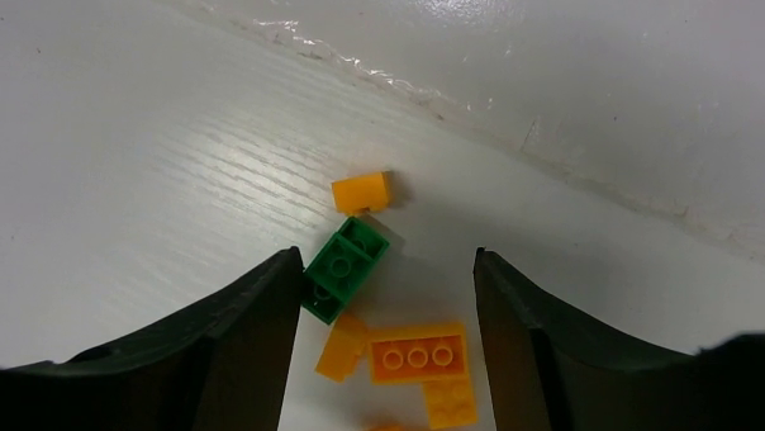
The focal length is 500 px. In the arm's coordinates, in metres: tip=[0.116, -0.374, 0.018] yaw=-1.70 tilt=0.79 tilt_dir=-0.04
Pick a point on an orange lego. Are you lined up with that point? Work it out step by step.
Orange lego: pixel (367, 193)
Where the gripper would land if lowered vertically: (394, 254)
Offset right in the picture ≈ -0.007 m
Offset up in the picture ≈ 0.021 m
Picture right, in the arm's axes = (cos(yaw), sin(yaw)) = (cos(-1.70), sin(-1.70)) = (-0.129, -0.992)
Picture up, in the arm's axes = (-sin(yaw), cos(yaw)) = (0.992, -0.129)
Move = offset right · picture right + offset up · picture up = -0.007 · (-0.129, -0.992) + 0.021 · (0.992, -0.129) = (0.022, 0.004) m
Goal = tip + move = (0.116, -0.374) + (0.022, 0.004) = (0.138, -0.370) m
Distance to move = √(0.022² + 0.004²) = 0.022 m
Lined up (within 0.02 m)? 0.022 ≥ 0.02, so no
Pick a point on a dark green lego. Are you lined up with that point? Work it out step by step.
Dark green lego: pixel (356, 247)
Where the gripper would land if lowered vertically: (394, 254)
Offset right in the picture ≈ -0.011 m
Offset up in the picture ≈ 0.005 m
Picture right, in the arm's axes = (cos(yaw), sin(yaw)) = (cos(-1.70), sin(-1.70)) = (-0.129, -0.992)
Picture up, in the arm's axes = (-sin(yaw), cos(yaw)) = (0.992, -0.129)
Move = offset right · picture right + offset up · picture up = -0.011 · (-0.129, -0.992) + 0.005 · (0.992, -0.129) = (0.006, 0.010) m
Goal = tip + move = (0.116, -0.374) + (0.006, 0.010) = (0.122, -0.364) m
Distance to move = √(0.006² + 0.010²) = 0.012 m
Lined up (within 0.02 m)? 0.012 < 0.02, so yes
